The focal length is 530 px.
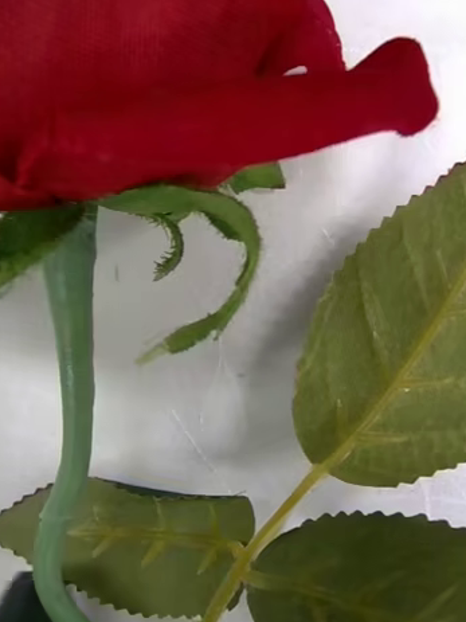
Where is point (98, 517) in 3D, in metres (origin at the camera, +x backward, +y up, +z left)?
(-0.111, -0.044, 0.029)

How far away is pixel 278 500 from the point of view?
118 mm

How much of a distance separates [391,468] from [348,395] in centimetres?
1.5

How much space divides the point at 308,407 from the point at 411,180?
0.053 m

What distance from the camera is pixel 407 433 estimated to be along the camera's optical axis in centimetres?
9.7

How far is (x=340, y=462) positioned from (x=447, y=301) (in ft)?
0.118

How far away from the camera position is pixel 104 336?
11.2 cm

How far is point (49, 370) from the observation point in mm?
111

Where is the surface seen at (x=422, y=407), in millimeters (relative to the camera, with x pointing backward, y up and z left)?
(-97, -18, -35)

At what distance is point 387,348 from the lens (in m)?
0.099

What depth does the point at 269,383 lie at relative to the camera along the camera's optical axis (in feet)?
0.378

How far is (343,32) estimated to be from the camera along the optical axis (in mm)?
109

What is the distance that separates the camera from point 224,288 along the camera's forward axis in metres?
0.113

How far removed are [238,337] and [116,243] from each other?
0.107 feet

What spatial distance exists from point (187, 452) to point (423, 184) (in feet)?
0.252

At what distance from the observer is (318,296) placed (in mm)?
114

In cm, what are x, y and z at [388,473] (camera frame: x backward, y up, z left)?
(-9.7, -3.0, -2.9)
